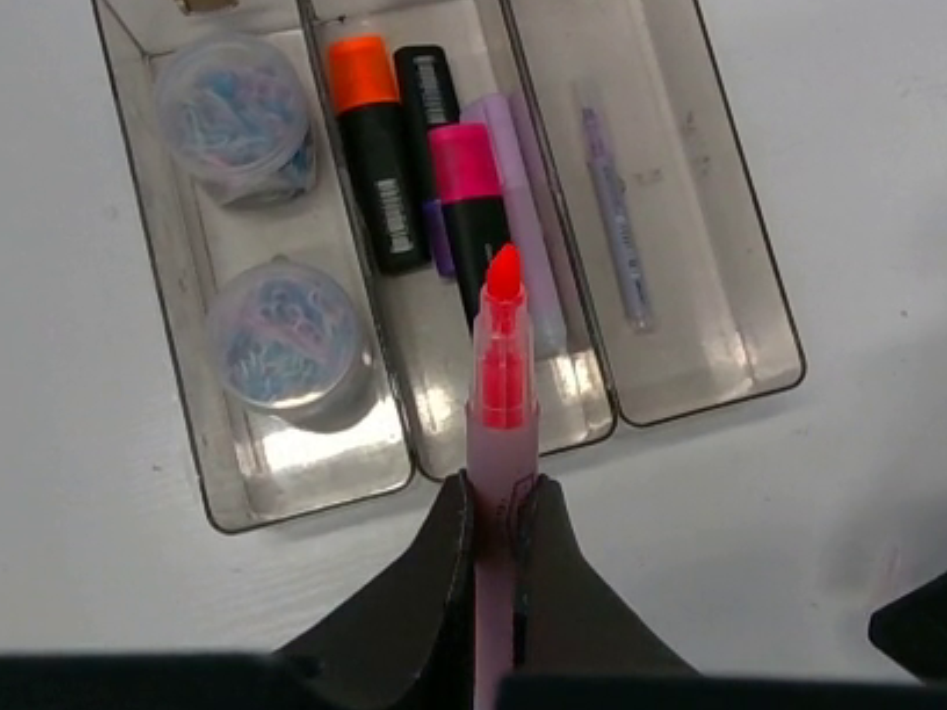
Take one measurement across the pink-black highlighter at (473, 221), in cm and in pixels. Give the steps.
Physical size ≈ 2.4 cm
Opposite edges: (447, 227), (503, 215)
Size in pixels = sqrt((503 - 447)^2 + (227 - 215)^2) = 57 px
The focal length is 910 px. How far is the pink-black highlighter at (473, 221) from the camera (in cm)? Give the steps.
Depth = focal length * physical size / size in pixels = 910 * 2.4 / 57 = 38.3 cm
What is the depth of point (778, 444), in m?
0.414
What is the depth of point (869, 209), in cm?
43.3
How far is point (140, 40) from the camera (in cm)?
38.9
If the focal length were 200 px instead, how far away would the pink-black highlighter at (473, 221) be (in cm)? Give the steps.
Depth = focal length * physical size / size in pixels = 200 * 2.4 / 57 = 8.4 cm
